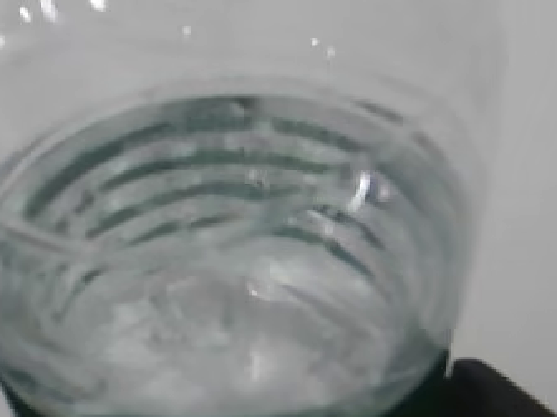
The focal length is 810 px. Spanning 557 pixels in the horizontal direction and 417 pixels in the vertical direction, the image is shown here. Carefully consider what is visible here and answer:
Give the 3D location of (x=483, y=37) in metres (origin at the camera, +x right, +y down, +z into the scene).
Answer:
(0.069, -0.058, 0.287)

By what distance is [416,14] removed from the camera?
30.5 cm

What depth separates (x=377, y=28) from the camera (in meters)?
0.303

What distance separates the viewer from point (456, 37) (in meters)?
0.290

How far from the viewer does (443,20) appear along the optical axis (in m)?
0.300

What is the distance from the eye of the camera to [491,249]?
8.19 inches

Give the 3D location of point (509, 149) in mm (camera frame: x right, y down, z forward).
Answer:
(65, -17, 239)

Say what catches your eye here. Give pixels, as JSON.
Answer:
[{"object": "bottle", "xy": [208, 267]}]

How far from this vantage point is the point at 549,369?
0.180 m

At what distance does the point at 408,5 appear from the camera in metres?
0.311

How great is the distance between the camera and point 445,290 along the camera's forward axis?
206mm
